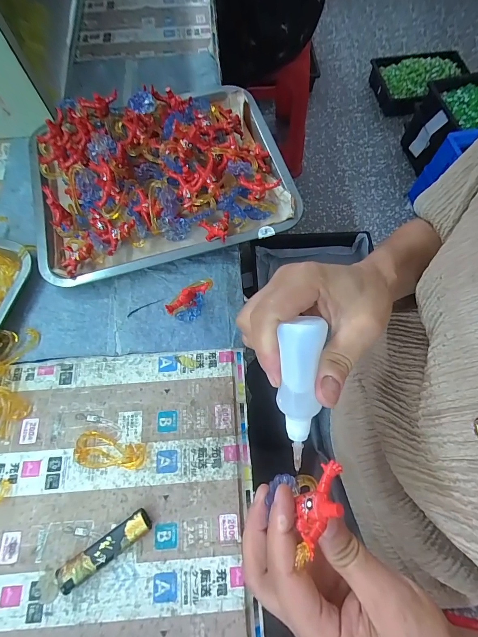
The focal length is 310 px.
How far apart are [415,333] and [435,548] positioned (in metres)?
0.196

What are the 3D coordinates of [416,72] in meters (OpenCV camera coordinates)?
(0.805, -1.115, 1.396)

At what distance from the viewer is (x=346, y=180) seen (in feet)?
4.273

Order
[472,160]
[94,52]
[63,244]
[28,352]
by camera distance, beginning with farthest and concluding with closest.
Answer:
[94,52] → [63,244] → [28,352] → [472,160]

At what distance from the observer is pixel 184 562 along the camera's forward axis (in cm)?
26.5

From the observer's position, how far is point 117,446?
298 mm

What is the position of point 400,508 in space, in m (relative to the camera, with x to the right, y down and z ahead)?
(0.150, 0.178, 0.287)

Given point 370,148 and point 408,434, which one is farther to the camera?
point 370,148

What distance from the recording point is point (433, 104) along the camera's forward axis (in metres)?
1.187

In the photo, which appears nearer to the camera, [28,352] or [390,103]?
[28,352]

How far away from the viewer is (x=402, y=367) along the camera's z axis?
12.00 inches

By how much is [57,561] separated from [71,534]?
0.83 inches

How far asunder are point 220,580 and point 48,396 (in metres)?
0.235

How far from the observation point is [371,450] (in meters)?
0.305

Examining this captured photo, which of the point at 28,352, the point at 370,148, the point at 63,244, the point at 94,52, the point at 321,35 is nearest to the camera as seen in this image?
the point at 28,352

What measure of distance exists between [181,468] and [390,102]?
1707 millimetres

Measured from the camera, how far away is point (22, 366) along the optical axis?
32.6 cm

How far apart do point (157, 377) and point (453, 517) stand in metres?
0.263

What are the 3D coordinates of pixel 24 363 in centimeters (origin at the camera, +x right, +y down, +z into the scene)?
(-22.6, 4.8, 32.6)

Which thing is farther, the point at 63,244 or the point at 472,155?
the point at 63,244

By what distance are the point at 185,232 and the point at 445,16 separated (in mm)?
2366

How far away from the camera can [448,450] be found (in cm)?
20.8

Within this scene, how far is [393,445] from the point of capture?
26.1 cm
